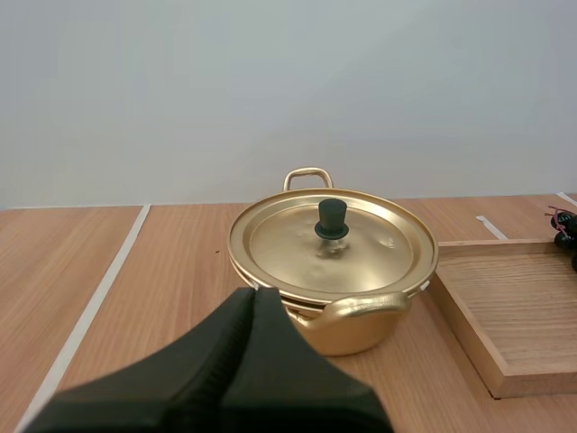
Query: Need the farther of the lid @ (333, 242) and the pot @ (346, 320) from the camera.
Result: the lid
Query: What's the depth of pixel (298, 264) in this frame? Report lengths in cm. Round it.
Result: 26 cm
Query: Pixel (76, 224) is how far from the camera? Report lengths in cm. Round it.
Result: 44 cm
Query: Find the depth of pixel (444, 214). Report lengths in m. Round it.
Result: 0.48 m
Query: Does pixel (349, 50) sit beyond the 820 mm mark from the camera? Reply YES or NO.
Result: NO
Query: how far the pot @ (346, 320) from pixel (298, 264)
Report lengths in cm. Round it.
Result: 7 cm
